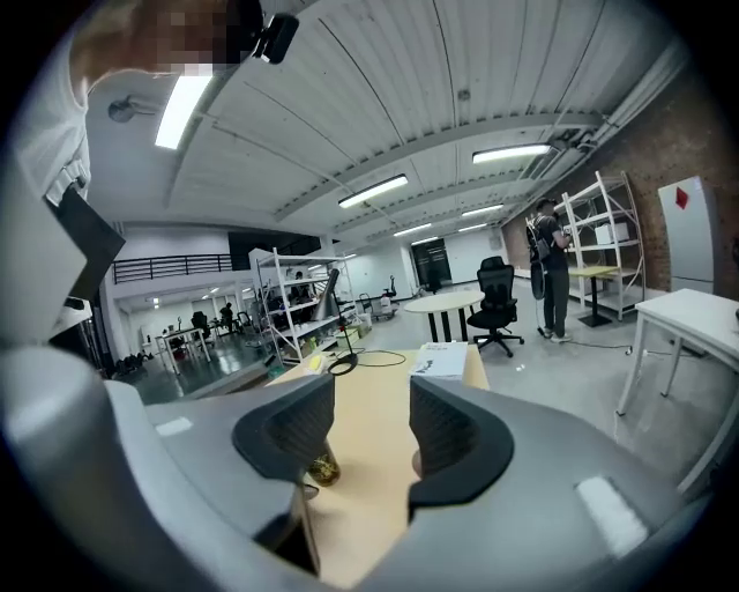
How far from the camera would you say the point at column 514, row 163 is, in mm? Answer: 2180 millimetres
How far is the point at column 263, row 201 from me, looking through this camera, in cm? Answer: 232.4 centimetres
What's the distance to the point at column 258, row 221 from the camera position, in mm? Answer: 2532 millimetres
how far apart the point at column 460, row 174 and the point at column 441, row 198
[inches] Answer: 25.2 inches
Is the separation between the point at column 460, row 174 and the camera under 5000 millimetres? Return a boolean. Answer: true
